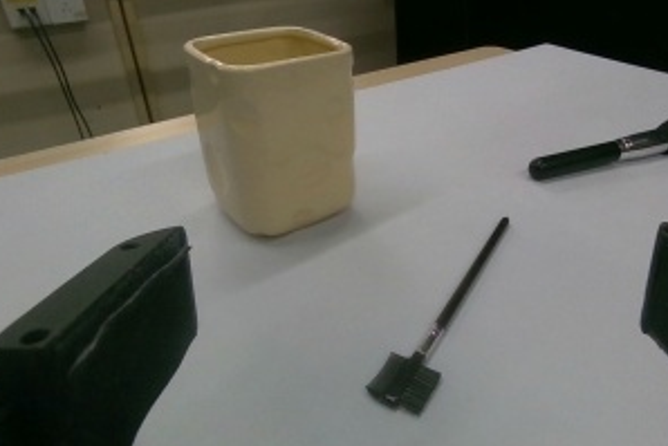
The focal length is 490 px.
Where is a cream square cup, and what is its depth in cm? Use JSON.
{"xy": [276, 126], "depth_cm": 26.3}
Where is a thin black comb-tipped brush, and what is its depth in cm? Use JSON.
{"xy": [447, 317], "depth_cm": 24.6}
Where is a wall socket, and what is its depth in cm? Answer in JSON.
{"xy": [43, 12], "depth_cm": 115.7}
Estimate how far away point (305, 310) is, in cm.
25.3
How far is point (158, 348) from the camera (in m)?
0.076
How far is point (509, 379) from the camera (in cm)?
21.6
